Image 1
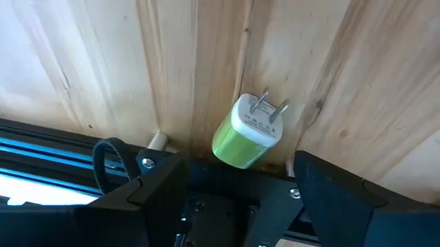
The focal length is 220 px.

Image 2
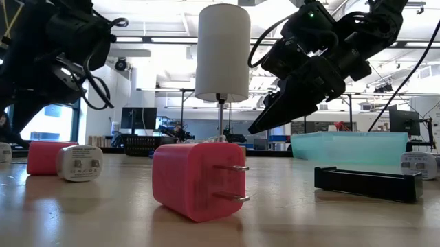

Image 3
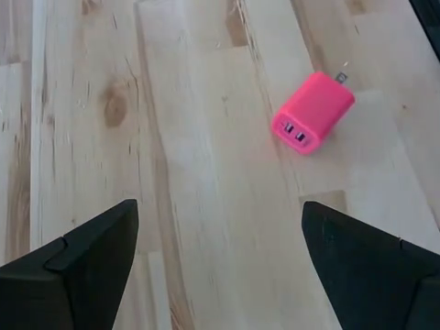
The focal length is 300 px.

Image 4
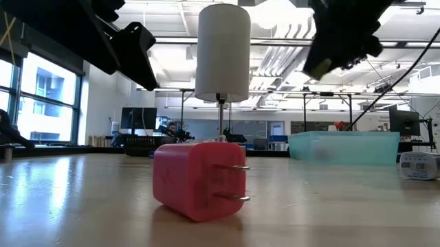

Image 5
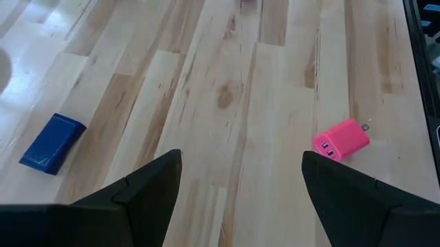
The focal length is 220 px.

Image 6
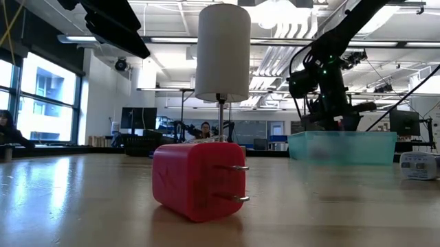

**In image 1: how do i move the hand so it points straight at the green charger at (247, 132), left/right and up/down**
The horizontal and vertical correction to target the green charger at (247, 132) is 0.3 cm right and 1.2 cm up.

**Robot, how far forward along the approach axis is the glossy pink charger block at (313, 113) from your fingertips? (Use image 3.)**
Projected onto the approach axis, the distance from the fingertips to the glossy pink charger block at (313, 113) comes to 8.5 cm.

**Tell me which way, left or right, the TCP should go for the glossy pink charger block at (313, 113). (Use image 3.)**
Horizontally, the glossy pink charger block at (313, 113) is offset from the gripper to the right.

